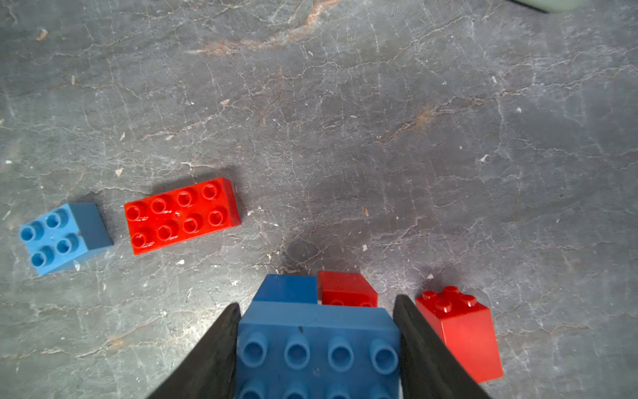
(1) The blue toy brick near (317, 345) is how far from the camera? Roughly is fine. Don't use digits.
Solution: Eighty-three millimetres.
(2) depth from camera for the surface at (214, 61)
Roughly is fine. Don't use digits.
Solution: One hundred sixty-nine millimetres.
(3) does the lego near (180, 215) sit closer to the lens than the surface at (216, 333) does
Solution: No.
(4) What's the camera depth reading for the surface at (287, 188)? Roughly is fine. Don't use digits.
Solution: One hundred sixty-six millimetres.
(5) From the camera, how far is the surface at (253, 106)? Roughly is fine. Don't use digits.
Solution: One hundred sixty-eight millimetres.
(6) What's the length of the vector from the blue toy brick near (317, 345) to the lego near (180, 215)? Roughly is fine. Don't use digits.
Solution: One hundred fourteen millimetres.
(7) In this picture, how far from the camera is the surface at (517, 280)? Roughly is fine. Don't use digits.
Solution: One hundred seventy millimetres.
